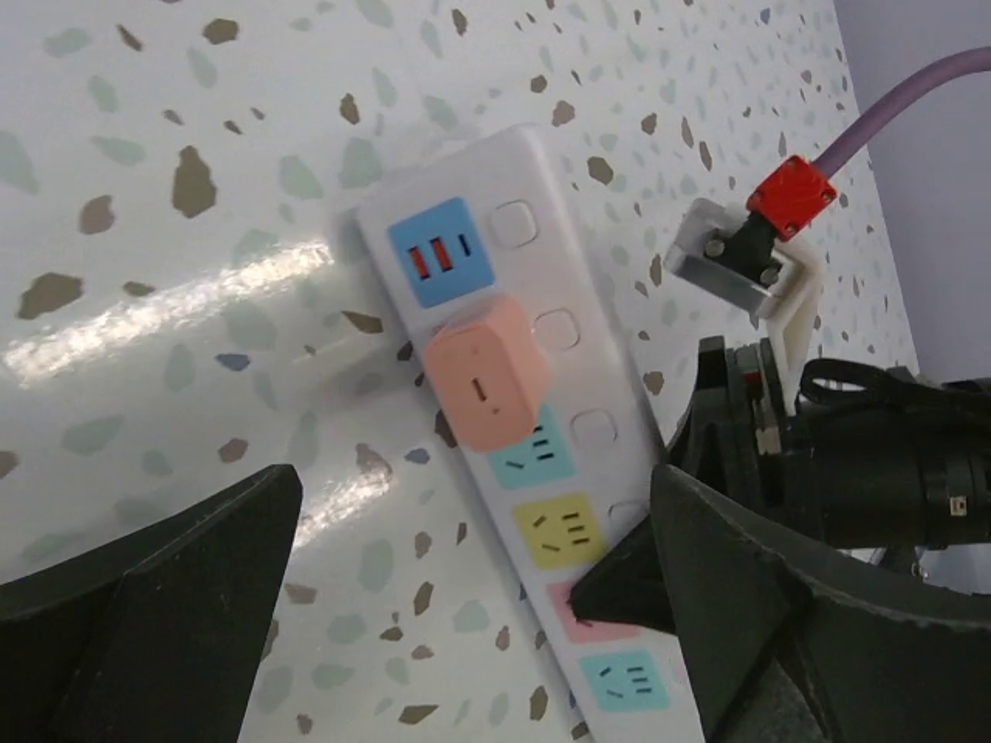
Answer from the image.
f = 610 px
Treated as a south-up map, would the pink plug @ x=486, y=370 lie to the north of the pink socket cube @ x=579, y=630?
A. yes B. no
B.
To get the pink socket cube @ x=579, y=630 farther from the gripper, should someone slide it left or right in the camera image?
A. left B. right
B.
